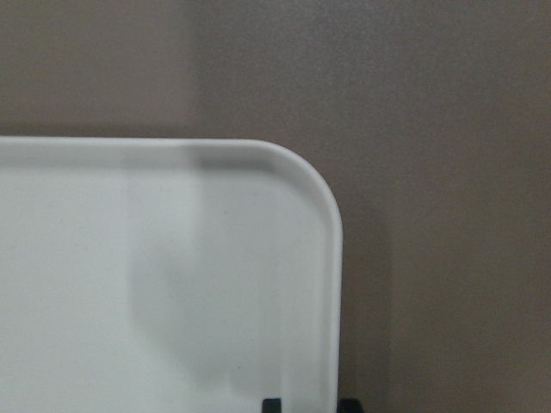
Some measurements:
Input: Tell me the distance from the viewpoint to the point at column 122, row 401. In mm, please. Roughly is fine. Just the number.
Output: 159
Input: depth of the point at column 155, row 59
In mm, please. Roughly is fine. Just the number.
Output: 157
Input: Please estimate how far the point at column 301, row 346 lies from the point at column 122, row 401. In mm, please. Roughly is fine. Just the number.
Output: 76
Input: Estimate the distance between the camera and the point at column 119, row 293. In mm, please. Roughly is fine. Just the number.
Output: 158
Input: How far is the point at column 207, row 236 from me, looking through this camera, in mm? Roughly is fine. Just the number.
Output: 154
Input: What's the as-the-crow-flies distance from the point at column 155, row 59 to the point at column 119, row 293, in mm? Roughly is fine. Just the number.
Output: 94
